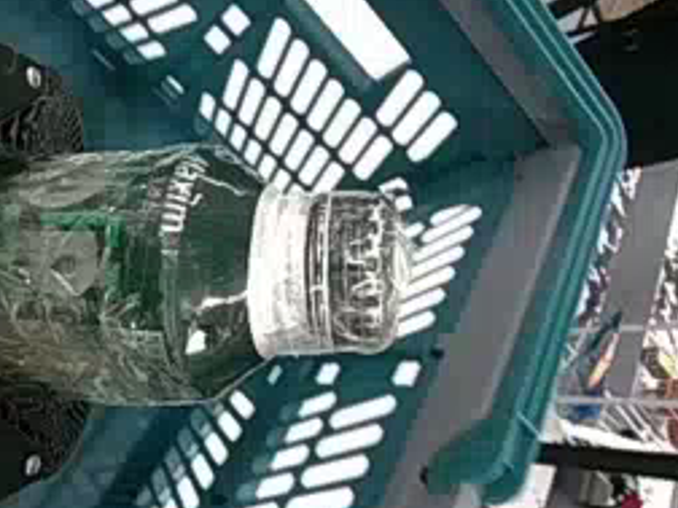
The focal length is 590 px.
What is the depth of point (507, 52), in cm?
24.3
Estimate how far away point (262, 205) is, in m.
0.149
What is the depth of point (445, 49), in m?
0.260
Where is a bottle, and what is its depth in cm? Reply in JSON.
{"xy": [114, 275], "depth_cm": 14.0}
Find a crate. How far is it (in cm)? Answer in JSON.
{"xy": [313, 485], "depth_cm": 23.2}
